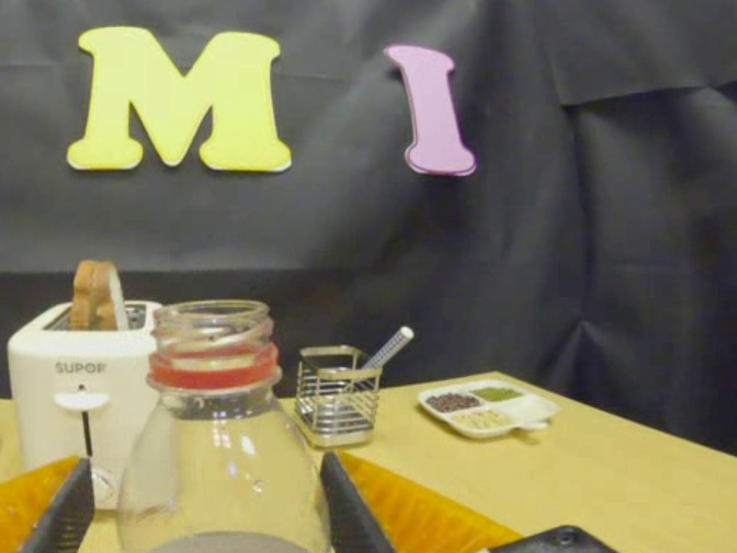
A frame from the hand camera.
Could you tell me how far apart the spot at pixel column 560, row 399 and the spot at pixel column 273, row 179 really are?
about 56.3 cm

Depth reading at the spot at pixel column 177, row 96?
about 61.5 cm

What is the true 3D distance from the spot at pixel column 80, row 5 to the spot at pixel column 354, row 200?
about 59.5 cm

what is distance between the spot at pixel column 526, row 146 and the spot at pixel column 177, row 96
about 73.6 cm

Tell me the distance between the camera and the spot at pixel column 80, row 5.
about 53.4 cm

How far from the camera would you say the spot at pixel column 273, row 179 is?
about 68.4 cm

